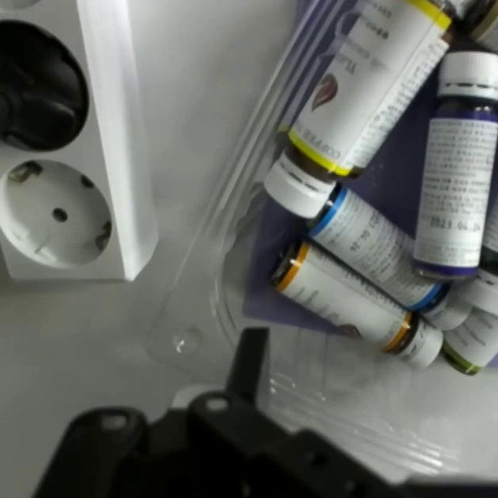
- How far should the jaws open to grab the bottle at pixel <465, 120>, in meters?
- 0.023 meters
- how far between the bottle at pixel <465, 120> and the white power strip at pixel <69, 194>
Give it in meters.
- 0.147 meters
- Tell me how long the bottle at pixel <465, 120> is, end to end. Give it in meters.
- 0.077 meters
